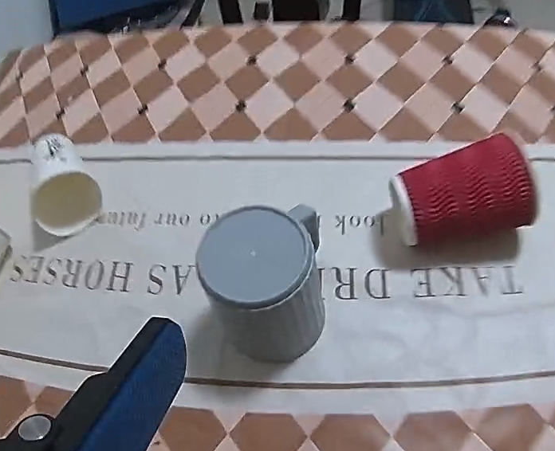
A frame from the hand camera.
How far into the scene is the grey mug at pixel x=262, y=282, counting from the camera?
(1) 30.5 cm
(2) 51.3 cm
1
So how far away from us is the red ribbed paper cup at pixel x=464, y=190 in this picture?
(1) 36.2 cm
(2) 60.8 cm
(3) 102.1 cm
1
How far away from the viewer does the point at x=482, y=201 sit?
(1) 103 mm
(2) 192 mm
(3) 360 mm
3
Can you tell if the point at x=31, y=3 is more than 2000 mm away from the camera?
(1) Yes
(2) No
2
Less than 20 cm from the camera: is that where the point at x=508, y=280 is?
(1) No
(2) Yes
1
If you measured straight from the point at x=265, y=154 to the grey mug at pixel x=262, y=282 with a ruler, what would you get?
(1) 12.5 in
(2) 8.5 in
2
